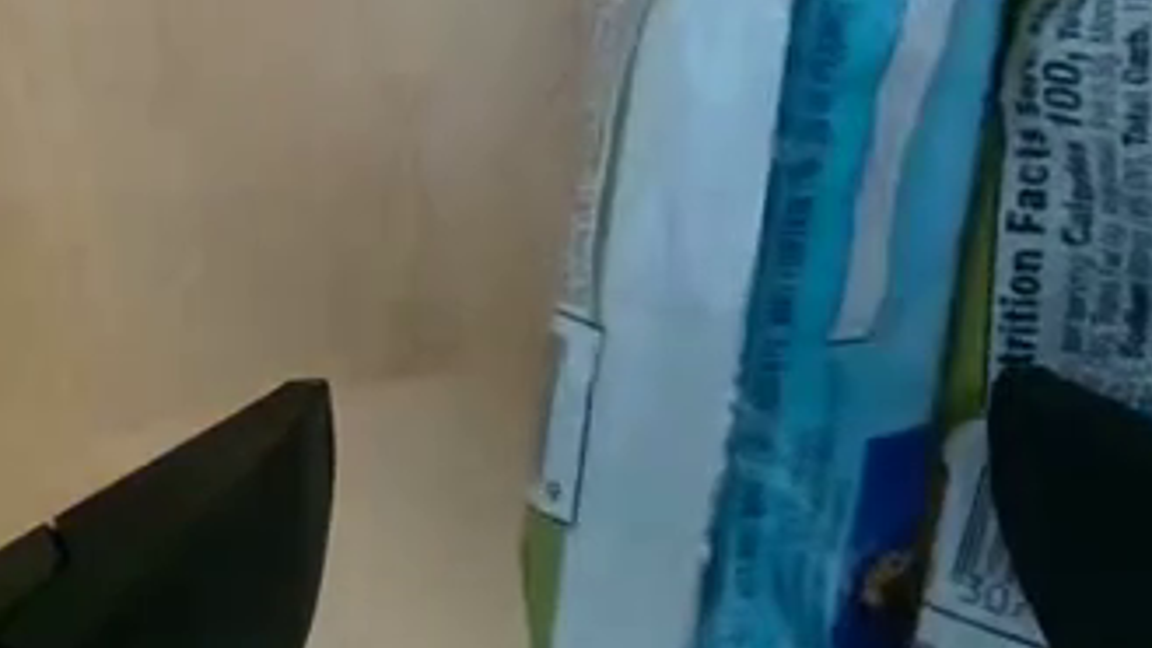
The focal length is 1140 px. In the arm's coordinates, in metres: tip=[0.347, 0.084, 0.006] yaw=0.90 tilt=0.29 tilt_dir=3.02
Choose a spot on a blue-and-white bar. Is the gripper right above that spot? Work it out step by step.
Blue-and-white bar: pixel (800, 236)
Where the gripper would land: (653, 408)
Offset right in the image ≈ 0.014 m
Offset up in the image ≈ 0.018 m
Image right, in the arm's axes = (cos(yaw), sin(yaw)) = (cos(0.90), sin(0.90)) = (0.622, 0.783)
Image up, in the arm's axes = (-sin(yaw), cos(yaw)) = (-0.783, 0.622)
Move = offset right * image right + offset up * image up = 0.014 * (0.622, 0.783) + 0.018 * (-0.783, 0.622) = (-0.005, 0.022) m
Goal = tip + move = (0.347, 0.084) + (-0.005, 0.022) = (0.342, 0.106) m
Length of the move = sqrt((-0.005)^2 + 0.022^2) = 0.023 m
Lined up (within 0.02 m)? 0.023 >= 0.02, so no
